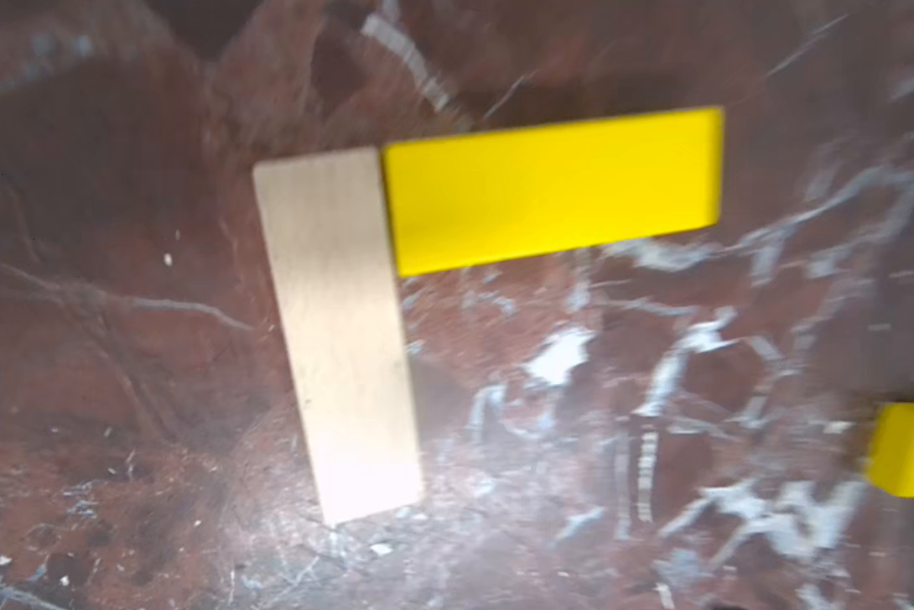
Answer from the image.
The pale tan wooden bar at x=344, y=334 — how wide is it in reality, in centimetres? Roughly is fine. 3 cm
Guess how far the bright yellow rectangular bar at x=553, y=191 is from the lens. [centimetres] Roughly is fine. 14 cm
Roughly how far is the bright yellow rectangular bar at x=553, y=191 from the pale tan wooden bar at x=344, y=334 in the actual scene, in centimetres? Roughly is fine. 6 cm
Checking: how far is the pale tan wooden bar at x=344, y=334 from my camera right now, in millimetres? 141 mm
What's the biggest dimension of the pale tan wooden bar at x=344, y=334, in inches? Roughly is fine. 4 in
